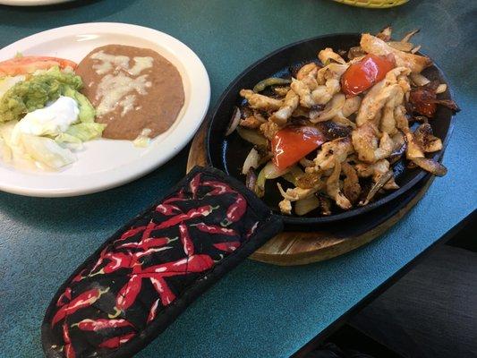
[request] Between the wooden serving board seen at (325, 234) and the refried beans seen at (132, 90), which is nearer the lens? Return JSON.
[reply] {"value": "wooden serving board"}
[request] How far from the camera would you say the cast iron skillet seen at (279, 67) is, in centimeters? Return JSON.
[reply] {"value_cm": 69.1}
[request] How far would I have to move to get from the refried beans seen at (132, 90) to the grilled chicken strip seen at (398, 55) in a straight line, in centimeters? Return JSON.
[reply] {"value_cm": 27.3}
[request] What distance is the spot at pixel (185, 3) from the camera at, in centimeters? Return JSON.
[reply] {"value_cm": 88.5}
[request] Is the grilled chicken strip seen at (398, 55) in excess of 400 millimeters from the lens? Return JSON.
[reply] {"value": true}
